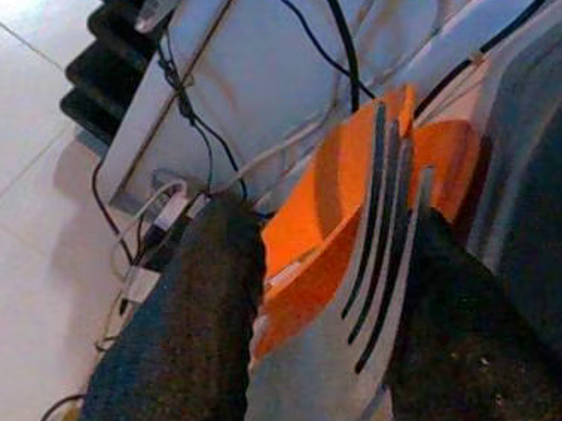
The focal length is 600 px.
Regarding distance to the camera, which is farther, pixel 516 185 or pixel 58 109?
pixel 58 109

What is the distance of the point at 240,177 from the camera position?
73.2cm

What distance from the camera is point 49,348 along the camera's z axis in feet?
2.675

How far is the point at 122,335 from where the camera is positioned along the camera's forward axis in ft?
0.235

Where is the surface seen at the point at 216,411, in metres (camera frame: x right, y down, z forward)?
(-0.007, 0.021, 0.063)

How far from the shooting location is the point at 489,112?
1.272 ft

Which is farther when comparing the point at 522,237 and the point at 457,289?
the point at 522,237

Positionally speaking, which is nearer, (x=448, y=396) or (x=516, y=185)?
(x=448, y=396)

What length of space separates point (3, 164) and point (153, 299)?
904 mm

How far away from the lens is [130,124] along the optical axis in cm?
75.0

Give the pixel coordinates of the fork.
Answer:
[373, 226]

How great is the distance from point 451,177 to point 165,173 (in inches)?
21.67

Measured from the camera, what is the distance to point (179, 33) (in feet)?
1.891

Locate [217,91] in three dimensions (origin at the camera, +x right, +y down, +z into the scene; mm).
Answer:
(-68, -128, 634)

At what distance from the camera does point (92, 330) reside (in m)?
0.846

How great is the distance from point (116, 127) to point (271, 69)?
366 mm

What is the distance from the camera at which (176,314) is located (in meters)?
0.069

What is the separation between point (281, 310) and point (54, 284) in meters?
0.619
